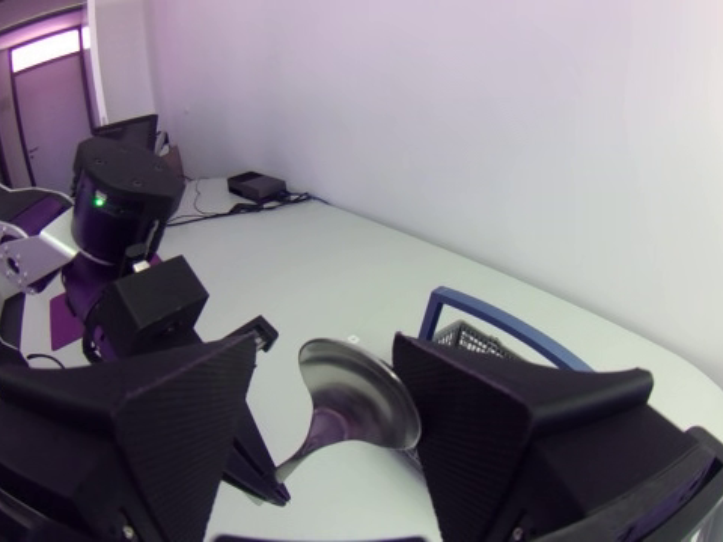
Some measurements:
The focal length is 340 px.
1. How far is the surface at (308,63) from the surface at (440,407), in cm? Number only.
105.6
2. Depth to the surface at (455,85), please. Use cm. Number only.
63.8
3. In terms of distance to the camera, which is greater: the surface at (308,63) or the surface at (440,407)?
surface at (308,63)
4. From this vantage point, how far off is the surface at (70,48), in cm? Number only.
225.9
